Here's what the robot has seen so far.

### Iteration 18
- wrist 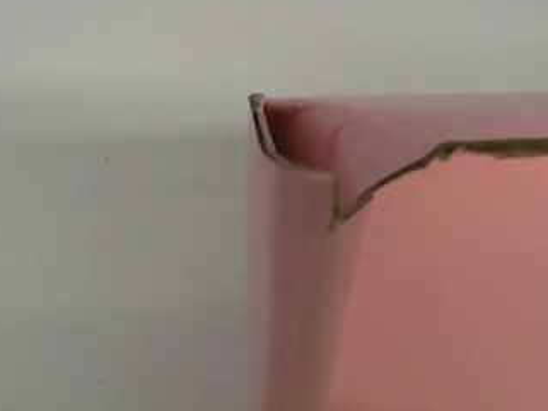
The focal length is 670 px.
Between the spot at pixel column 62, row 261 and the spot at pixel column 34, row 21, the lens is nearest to the spot at pixel column 62, row 261.

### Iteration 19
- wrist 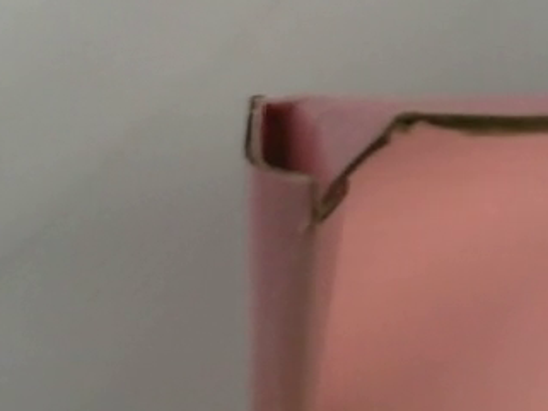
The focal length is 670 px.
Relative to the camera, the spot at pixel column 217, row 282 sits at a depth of eight inches.
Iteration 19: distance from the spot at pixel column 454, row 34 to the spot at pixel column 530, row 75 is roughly one inch
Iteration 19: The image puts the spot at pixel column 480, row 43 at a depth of nine inches.
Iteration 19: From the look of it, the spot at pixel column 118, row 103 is ten inches from the camera.
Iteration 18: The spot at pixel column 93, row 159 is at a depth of eleven inches.
